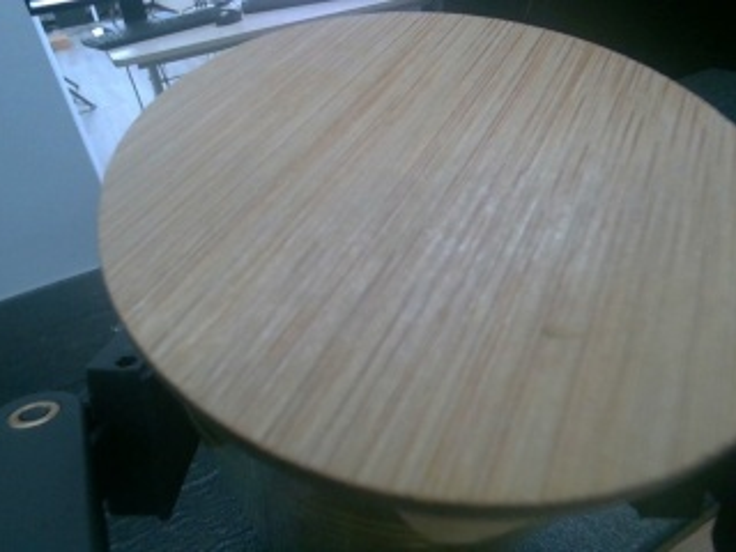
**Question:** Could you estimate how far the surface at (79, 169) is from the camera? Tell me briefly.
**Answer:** Looking through the camera, the surface at (79, 169) is about 1751 mm away.

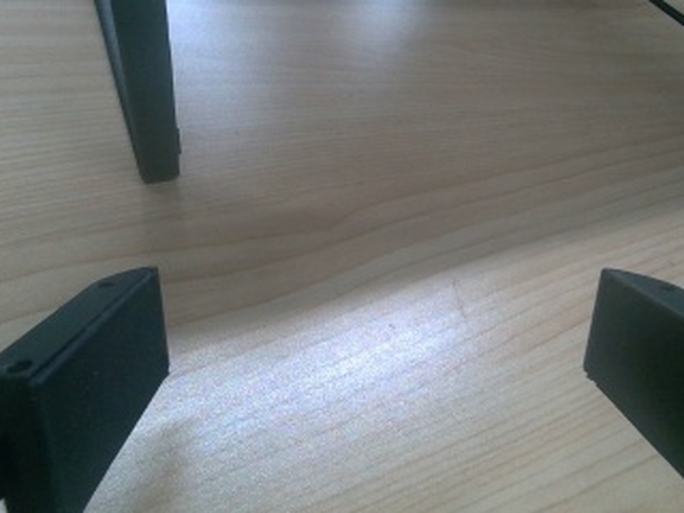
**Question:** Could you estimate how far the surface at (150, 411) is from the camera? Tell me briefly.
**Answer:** Looking through the camera, the surface at (150, 411) is about 112 mm away.

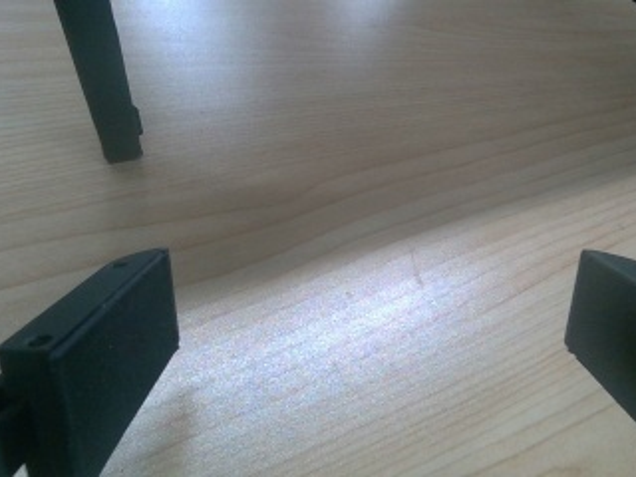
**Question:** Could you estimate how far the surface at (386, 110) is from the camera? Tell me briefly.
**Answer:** Looking through the camera, the surface at (386, 110) is about 199 mm away.

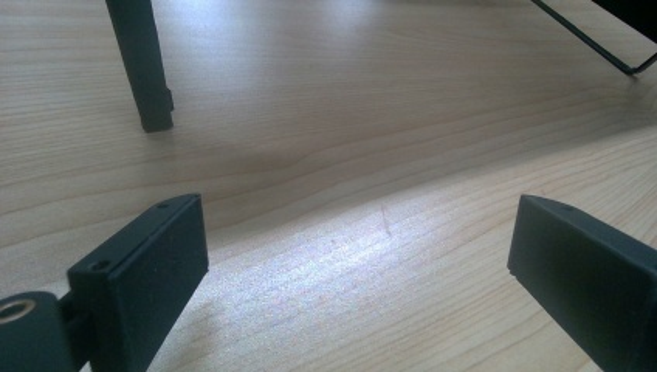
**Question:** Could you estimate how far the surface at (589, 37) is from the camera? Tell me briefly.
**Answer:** Looking through the camera, the surface at (589, 37) is about 348 mm away.

